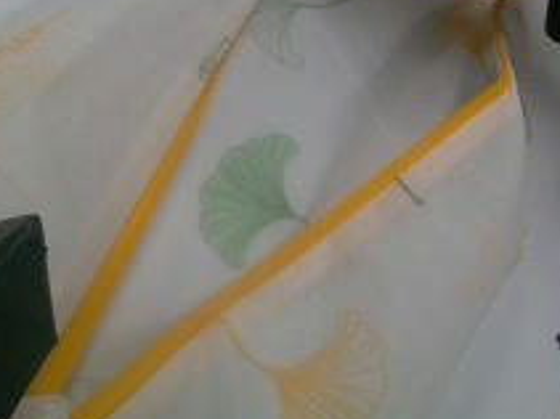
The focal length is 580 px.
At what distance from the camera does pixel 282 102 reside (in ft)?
0.709

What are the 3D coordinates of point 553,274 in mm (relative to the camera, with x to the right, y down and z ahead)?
(121, 29, 262)

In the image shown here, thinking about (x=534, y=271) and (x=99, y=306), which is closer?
(x=99, y=306)

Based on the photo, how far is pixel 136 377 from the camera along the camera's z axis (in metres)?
0.158

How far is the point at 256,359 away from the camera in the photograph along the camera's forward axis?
17.8cm

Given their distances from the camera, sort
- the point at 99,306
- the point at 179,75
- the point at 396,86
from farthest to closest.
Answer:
the point at 396,86 → the point at 179,75 → the point at 99,306

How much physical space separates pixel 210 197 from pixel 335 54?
90mm

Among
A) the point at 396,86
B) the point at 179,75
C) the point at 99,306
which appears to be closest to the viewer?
the point at 99,306

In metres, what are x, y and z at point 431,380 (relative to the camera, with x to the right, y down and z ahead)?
(0.054, 0.061, 0.209)

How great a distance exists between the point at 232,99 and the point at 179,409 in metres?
0.106

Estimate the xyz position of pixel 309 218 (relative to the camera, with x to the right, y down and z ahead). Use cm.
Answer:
(1.0, 0.3, 20.5)

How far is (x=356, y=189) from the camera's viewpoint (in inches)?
8.63

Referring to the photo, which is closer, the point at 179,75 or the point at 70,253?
the point at 70,253

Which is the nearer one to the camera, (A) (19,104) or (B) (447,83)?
(A) (19,104)

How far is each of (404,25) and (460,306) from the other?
129 mm

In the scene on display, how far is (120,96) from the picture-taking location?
18.4 cm

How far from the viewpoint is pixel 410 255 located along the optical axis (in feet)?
0.730

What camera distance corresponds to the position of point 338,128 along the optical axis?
0.739ft

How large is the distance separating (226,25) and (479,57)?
13.5 cm

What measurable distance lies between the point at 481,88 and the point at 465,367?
13.2 centimetres

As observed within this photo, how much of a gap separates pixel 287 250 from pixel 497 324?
0.323 ft

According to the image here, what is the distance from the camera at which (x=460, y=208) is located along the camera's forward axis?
245 mm

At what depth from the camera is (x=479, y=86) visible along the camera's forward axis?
0.908ft
